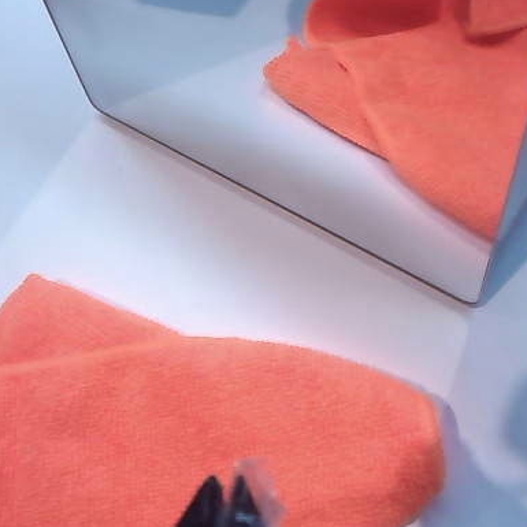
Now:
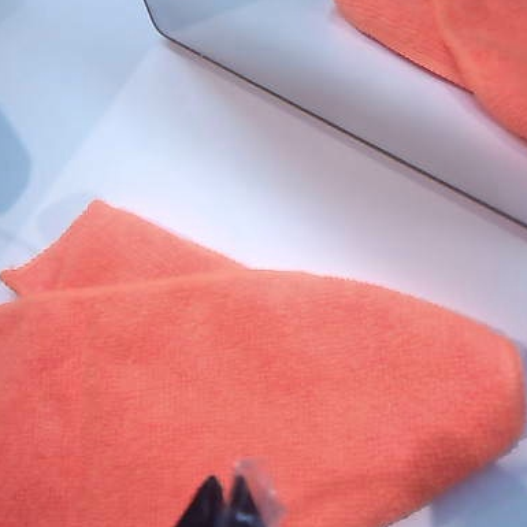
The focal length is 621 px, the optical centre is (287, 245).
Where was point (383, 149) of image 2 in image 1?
[309, 218]
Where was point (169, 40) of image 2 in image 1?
[106, 116]
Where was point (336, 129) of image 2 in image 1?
[264, 199]
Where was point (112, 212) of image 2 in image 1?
[48, 286]
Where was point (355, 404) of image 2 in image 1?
[288, 466]
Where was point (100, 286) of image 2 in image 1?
[36, 361]
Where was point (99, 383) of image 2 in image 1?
[36, 459]
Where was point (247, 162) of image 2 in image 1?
[181, 232]
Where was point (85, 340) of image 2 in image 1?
[21, 415]
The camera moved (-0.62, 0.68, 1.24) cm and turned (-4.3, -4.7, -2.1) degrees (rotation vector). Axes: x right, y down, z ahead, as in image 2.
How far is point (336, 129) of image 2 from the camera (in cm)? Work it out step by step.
Match in image 1: (264, 199)
Lens distortion: small
With the camera's turn undone = (264, 199) rotated by (4.3, 4.7, 2.1) degrees = (318, 152)
Disparity in y = 152 - 129 = 23 px
Pixels from centre = 152 - 245 = -93 px
Depth = (focal length × move down - pixels from centre × move ahead) / disparity = (621 × 0.68 - (-93) × 1.24) / 23 = (422.28 - (-115.32)) / 23 = 537.6 / 23 = 23.4 cm
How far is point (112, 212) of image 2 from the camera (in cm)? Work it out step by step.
Match in image 1: (48, 286)
Lens distortion: small
With the camera's turn undone = (48, 286) rotated by (4.3, 4.7, 2.1) degrees = (105, 231)
Disparity in y = 231 - 212 = 19 px
Pixels from centre = 231 - 245 = -14 px
Depth = (focal length × move down - pixels from centre × move ahead) / disparity = (621 × 0.68 - (-14) × 1.24) / 19 = (422.28 - (-17.36)) / 19 = 439.64 / 19 = 23.1 cm
